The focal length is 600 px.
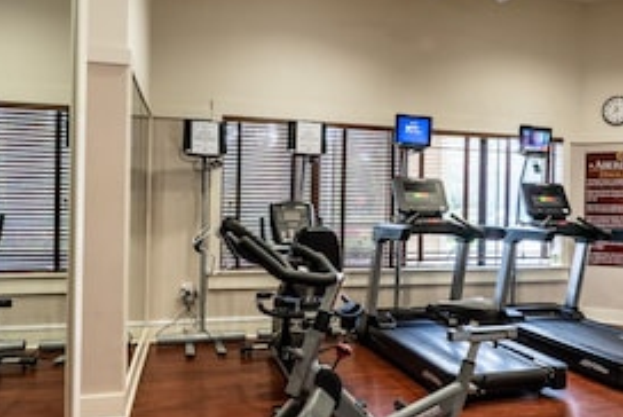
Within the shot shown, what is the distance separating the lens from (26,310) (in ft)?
9.34

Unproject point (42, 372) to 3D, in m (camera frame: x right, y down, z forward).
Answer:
(-1.14, 0.72, 2.80)

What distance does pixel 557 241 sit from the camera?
23.0 feet

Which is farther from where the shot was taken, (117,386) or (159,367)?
(159,367)

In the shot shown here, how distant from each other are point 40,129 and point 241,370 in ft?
9.51

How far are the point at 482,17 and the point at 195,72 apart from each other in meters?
3.29

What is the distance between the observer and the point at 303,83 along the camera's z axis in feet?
20.8

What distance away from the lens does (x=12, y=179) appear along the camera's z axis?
2.40 metres

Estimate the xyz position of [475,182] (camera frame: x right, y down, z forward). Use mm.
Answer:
(1965, -308, 6866)

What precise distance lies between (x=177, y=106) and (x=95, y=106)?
2.44 meters

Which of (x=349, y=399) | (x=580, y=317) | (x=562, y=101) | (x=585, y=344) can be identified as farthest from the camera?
(x=562, y=101)

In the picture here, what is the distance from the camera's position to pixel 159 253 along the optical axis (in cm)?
599

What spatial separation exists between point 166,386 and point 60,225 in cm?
216

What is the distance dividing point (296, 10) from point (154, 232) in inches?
105

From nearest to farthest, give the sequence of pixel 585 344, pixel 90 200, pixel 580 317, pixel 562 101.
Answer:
pixel 90 200 < pixel 585 344 < pixel 580 317 < pixel 562 101

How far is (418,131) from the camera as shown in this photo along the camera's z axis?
6.27 metres

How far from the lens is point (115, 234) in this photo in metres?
3.69

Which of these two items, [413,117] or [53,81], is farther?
[413,117]

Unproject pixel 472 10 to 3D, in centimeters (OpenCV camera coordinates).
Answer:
(190, -228, 675)

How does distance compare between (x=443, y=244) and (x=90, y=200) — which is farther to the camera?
(x=443, y=244)

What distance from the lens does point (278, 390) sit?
422 centimetres

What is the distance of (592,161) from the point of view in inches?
273

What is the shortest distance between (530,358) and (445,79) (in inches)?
138
